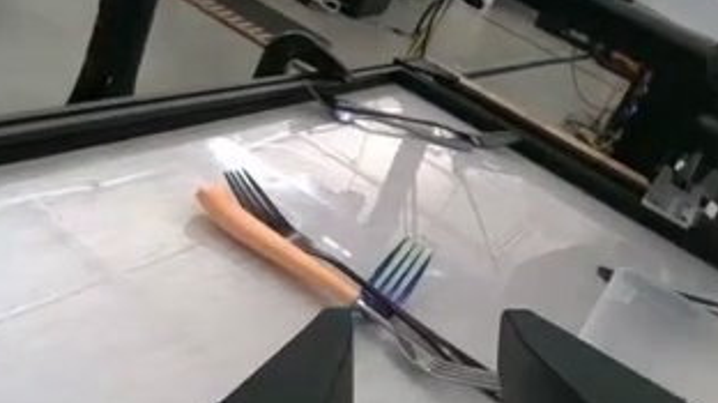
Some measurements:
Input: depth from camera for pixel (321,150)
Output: 0.576 m
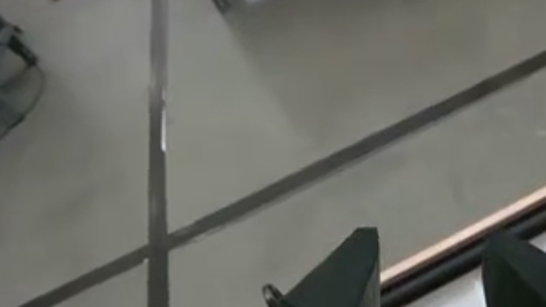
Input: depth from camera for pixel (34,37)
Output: 3.780 m
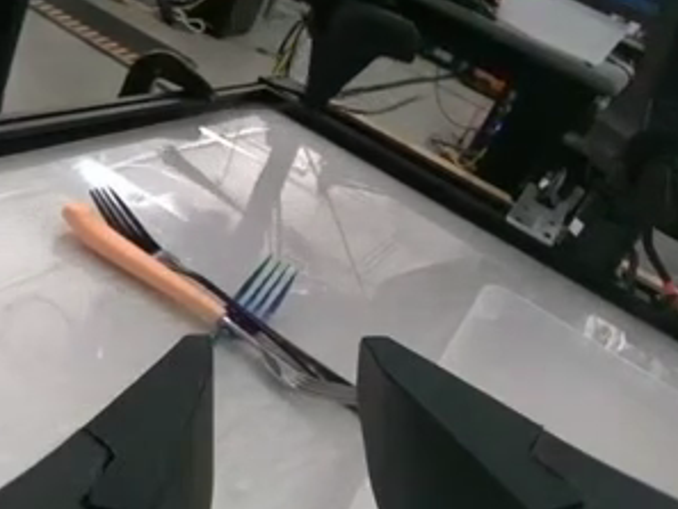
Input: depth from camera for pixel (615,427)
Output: 0.512 m
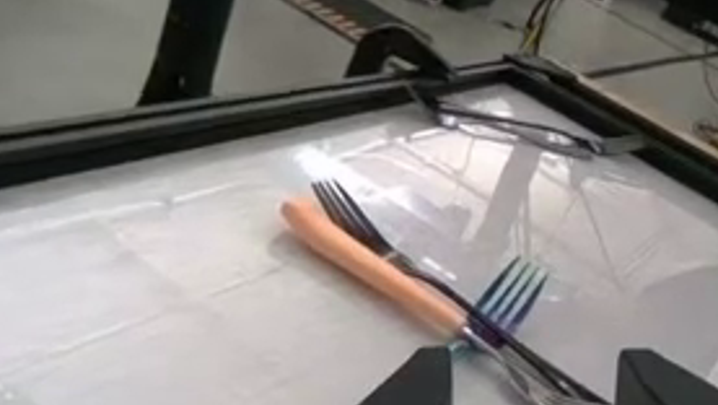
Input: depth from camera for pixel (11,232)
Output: 0.370 m
